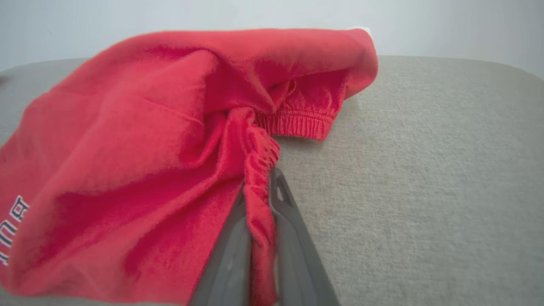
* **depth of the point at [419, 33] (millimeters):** 415
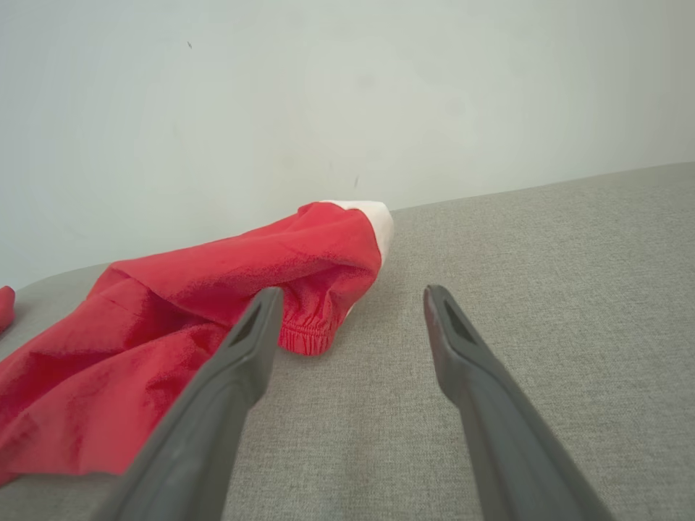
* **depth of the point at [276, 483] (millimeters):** 168
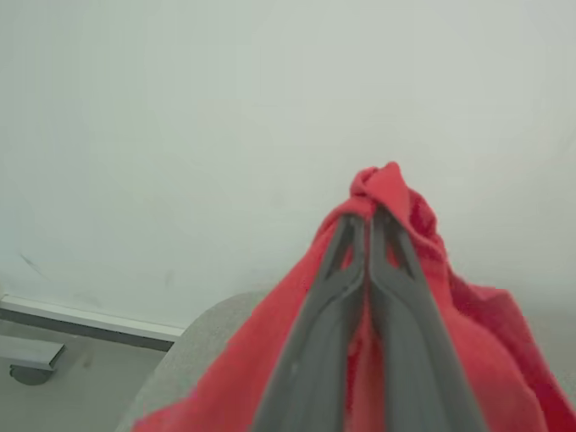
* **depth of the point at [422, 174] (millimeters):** 438
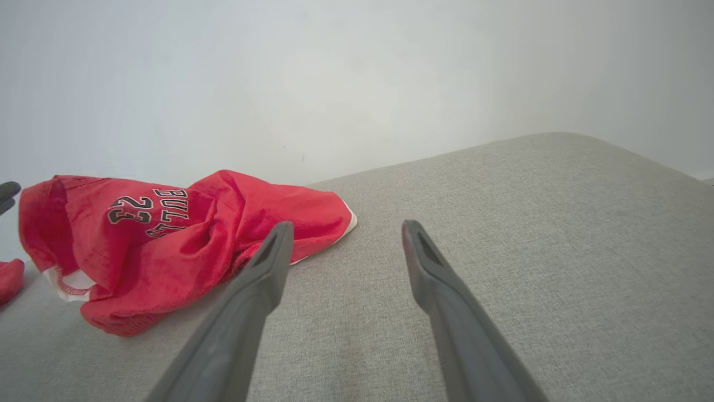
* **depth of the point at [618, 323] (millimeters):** 155
